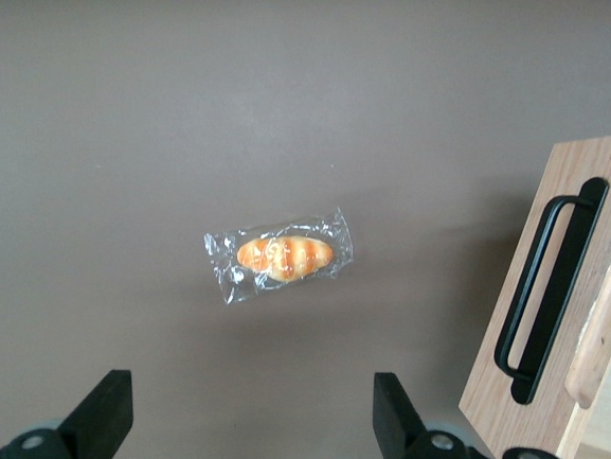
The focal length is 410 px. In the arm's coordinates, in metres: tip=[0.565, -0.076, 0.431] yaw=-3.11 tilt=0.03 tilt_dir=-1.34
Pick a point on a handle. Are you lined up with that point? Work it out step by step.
Handle: pixel (587, 204)
Spot straight below the gripper: (272, 223)
Error right in the image ≈ 0.264 m
Error up in the image ≈ 0.045 m
Image right, in the arm's axes = (cos(yaw), sin(yaw)) = (cos(-3.11), sin(-3.11)) = (-1.000, -0.032)
Image up, in the arm's axes = (-sin(yaw), cos(yaw)) = (0.032, -1.000)
Move = error right × image right + error up × image up = 0.264 × (-1.000, -0.032) + 0.045 × (0.032, -1.000) = (-0.263, -0.053) m
Target = tip + move = (0.565, -0.076) + (-0.263, -0.053) = (0.302, -0.129) m
Length of the move = √((-0.263)² + (-0.053)²) = 0.268 m
Lined up (within 0.02 m)? 0.268 ≥ 0.02, so no
